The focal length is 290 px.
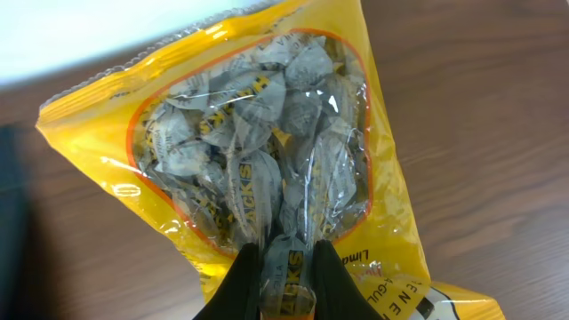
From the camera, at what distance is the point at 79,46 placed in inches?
13.01

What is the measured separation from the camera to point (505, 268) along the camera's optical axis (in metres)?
0.327

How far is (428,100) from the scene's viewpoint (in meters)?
0.347

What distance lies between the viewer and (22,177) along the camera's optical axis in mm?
348

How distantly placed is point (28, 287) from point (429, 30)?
573 millimetres

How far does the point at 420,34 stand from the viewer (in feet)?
1.167

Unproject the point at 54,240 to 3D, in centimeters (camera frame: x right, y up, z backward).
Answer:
(-27.1, -9.8, -34.0)

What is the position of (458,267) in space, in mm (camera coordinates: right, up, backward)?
(203, -125, -329)

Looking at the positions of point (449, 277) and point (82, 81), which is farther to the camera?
point (82, 81)

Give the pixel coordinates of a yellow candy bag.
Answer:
[267, 159]

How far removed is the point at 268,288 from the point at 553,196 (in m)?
0.407

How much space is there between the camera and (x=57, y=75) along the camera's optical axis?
1.180 feet

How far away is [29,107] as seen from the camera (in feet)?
1.170

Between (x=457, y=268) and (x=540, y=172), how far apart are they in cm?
15.1

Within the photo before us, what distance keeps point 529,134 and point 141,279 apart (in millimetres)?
489

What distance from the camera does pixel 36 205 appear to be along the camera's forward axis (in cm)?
34.5
